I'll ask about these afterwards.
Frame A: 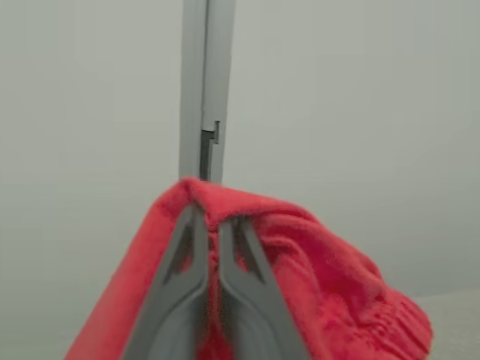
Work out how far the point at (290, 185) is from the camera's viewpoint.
The distance from the camera to the point at (290, 185) is 68.3 cm.

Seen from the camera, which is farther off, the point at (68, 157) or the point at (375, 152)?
For the point at (68, 157) versus the point at (375, 152), the deeper object is the point at (375, 152).

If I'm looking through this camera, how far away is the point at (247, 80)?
Along the camera's viewing axis, the point at (247, 80) is 60.8 cm out.

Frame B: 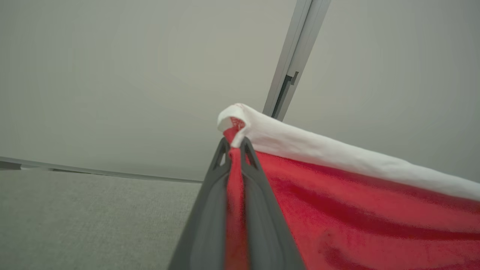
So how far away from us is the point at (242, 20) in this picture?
The point at (242, 20) is at a depth of 38.2 cm.

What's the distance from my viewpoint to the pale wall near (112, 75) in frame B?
The estimated depth of the pale wall near (112, 75) in frame B from the camera is 43.5 cm.

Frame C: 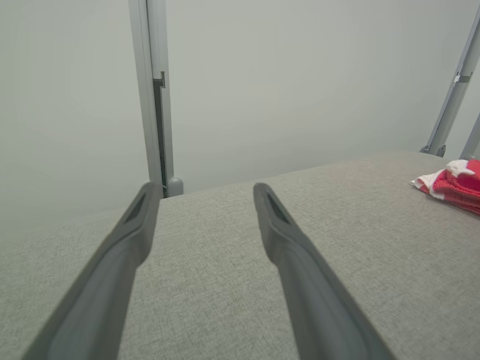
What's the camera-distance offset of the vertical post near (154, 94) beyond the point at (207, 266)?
The depth gap between the point at (207, 266) and the farther vertical post near (154, 94) is 29.8 cm.

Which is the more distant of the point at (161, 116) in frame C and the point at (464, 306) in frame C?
Depth comparison of the point at (161, 116) in frame C and the point at (464, 306) in frame C: the farther is the point at (161, 116) in frame C.

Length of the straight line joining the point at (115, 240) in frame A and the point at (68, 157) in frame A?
distance from the point at (115, 240) in frame A to the point at (68, 157) in frame A is roughly 14.2 cm

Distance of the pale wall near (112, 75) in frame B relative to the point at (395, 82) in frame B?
From the point at (395, 82) in frame B to the pale wall near (112, 75) in frame B it is 70.0 cm.

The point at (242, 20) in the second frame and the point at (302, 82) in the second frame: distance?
Taking depth into account, the point at (242, 20) in the second frame and the point at (302, 82) in the second frame are 20.1 cm apart.

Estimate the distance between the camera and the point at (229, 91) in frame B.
Measured from the camera, the point at (229, 91) in frame B is 46.1 cm away.

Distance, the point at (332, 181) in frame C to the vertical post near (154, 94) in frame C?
The segment joining the point at (332, 181) in frame C and the vertical post near (154, 94) in frame C has a length of 40.0 cm.

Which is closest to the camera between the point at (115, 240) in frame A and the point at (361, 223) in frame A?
Between the point at (115, 240) in frame A and the point at (361, 223) in frame A, the lens is nearest to the point at (115, 240) in frame A.

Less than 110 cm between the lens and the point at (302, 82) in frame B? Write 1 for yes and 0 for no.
1

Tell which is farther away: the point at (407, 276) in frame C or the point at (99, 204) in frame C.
Of the point at (407, 276) in frame C and the point at (99, 204) in frame C, the one sitting further away is the point at (99, 204) in frame C.

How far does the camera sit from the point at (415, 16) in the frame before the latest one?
The point at (415, 16) in the frame before the latest one appears at a camera distance of 37.5 cm.

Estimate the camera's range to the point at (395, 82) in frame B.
The point at (395, 82) in frame B appears at a camera distance of 45.0 cm.

